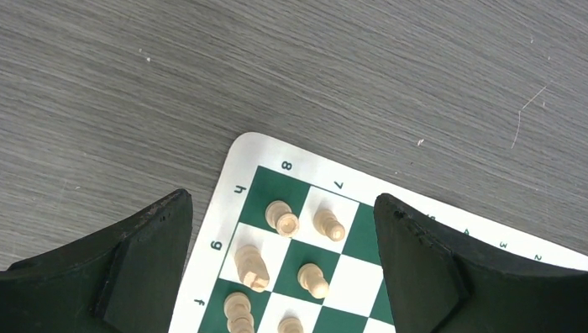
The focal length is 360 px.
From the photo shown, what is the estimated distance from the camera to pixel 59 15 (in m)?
0.190

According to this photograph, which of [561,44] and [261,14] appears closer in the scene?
[261,14]

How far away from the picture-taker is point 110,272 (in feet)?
0.268

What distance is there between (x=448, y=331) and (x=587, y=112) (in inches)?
11.90

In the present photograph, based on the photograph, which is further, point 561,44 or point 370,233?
point 561,44

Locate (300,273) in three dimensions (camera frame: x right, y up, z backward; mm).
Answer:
(4, -69, -238)

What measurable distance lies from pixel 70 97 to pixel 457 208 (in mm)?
262

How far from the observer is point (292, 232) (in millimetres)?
204

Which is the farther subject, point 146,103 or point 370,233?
point 370,233

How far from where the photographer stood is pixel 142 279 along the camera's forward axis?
10.0 cm

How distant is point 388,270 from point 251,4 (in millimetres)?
170

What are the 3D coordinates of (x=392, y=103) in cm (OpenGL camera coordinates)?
(6.7, 4.3, -24.7)

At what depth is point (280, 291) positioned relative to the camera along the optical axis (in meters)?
0.238

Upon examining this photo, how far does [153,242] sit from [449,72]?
0.756ft

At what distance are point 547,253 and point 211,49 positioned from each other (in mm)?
300

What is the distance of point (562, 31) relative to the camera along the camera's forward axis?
27.8 centimetres

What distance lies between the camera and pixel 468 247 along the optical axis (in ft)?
0.289

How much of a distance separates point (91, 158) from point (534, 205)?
0.318m

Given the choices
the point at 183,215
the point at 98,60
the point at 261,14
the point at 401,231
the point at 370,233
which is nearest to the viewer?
the point at 401,231

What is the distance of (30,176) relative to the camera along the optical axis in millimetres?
194

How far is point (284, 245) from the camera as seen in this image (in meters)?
0.236

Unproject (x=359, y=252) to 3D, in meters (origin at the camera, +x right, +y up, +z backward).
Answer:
(0.044, -0.059, -0.250)

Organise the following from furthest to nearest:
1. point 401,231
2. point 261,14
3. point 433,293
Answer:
point 261,14, point 401,231, point 433,293
